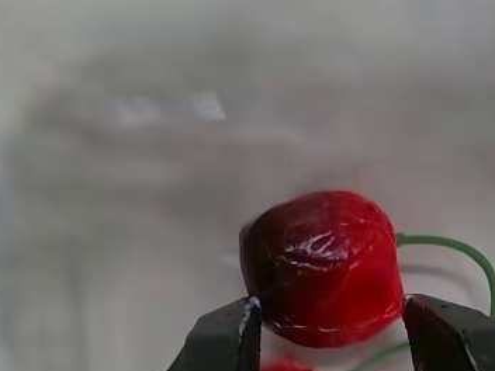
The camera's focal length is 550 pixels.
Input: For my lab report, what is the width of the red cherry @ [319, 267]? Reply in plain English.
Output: A gripper closing on the red cherry @ [319, 267] needs an opening of about 0.028 m.
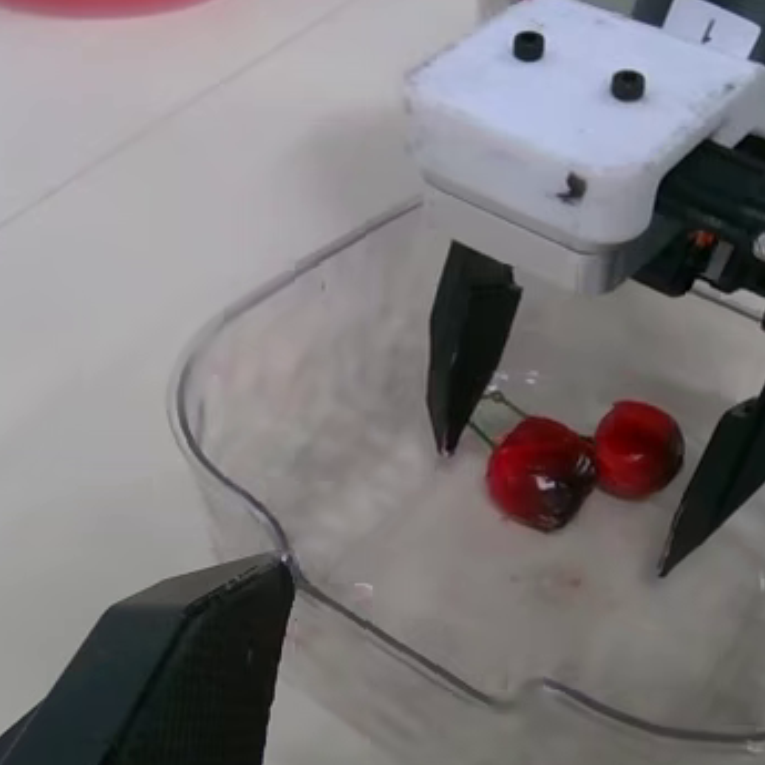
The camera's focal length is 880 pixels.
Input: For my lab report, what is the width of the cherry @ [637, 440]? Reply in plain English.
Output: A gripper closing on the cherry @ [637, 440] needs an opening of about 0.026 m.
